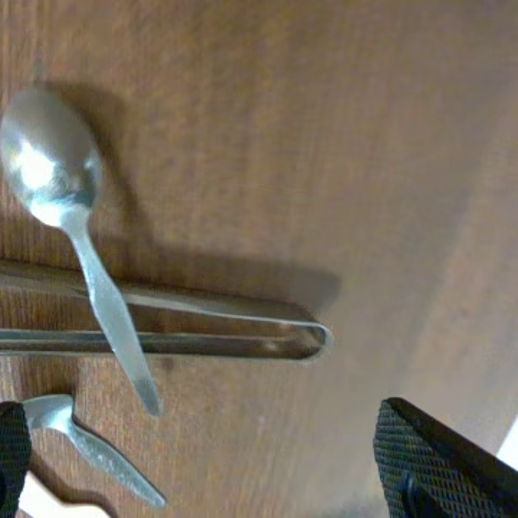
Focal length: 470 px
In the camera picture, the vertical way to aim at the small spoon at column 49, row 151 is up.
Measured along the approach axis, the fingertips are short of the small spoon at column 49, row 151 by 7.3 cm.
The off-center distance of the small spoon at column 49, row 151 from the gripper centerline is 4.8 cm left.
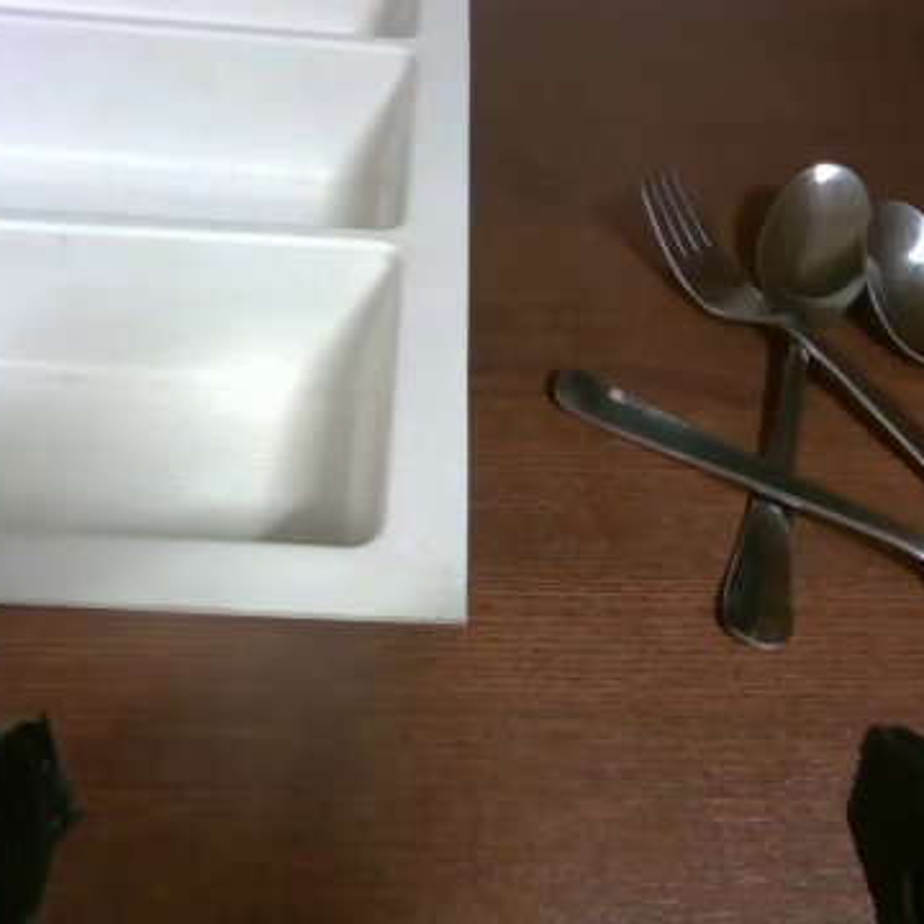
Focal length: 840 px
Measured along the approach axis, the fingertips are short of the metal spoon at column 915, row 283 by 21.1 cm.
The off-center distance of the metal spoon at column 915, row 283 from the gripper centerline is 15.7 cm right.
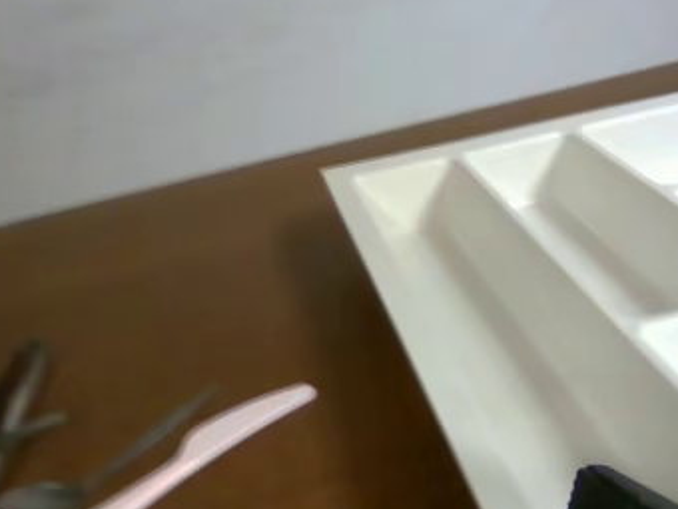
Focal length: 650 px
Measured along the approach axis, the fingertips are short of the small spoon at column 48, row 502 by 16.6 cm.
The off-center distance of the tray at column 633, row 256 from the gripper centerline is 22.1 cm right.
